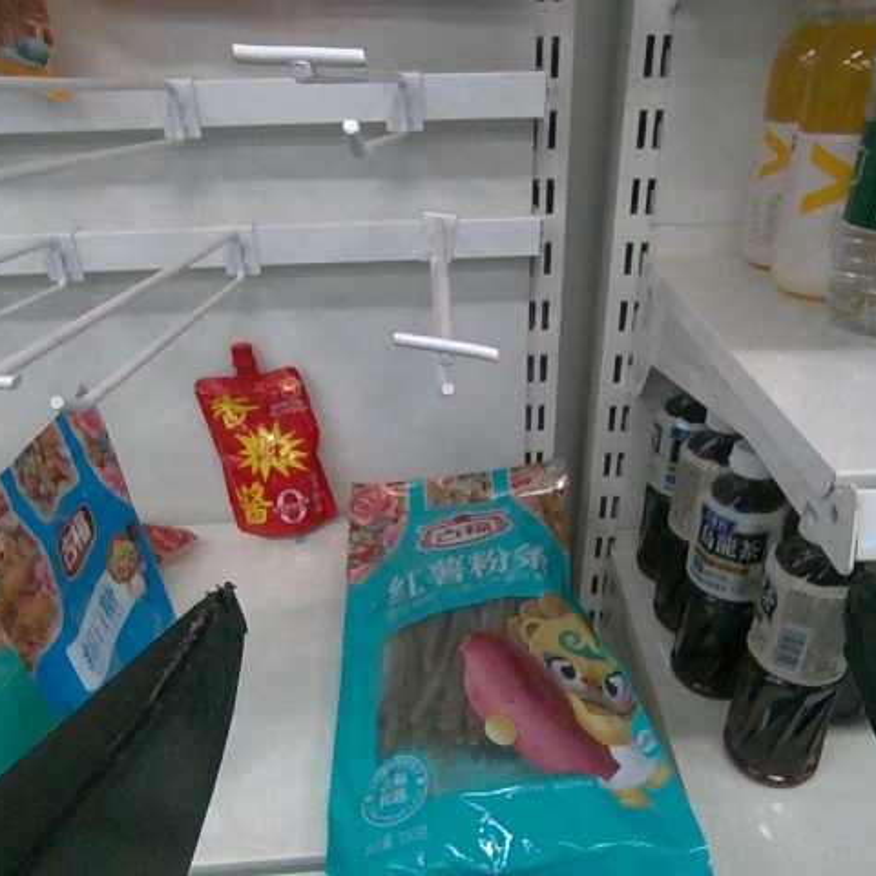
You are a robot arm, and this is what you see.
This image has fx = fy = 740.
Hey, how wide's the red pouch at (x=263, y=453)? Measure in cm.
The red pouch at (x=263, y=453) measures 9.1 centimetres across.
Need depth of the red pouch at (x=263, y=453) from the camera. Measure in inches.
From where the picture was taken, the red pouch at (x=263, y=453) is about 25.1 inches away.
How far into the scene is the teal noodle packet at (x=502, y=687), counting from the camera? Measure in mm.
The range from the camera to the teal noodle packet at (x=502, y=687) is 447 millimetres.
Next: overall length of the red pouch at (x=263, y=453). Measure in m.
Measured end to end, the red pouch at (x=263, y=453) is approximately 0.176 metres.
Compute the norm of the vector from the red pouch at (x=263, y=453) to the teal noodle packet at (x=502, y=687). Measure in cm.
Taking depth into account, the red pouch at (x=263, y=453) and the teal noodle packet at (x=502, y=687) are 31.1 centimetres apart.
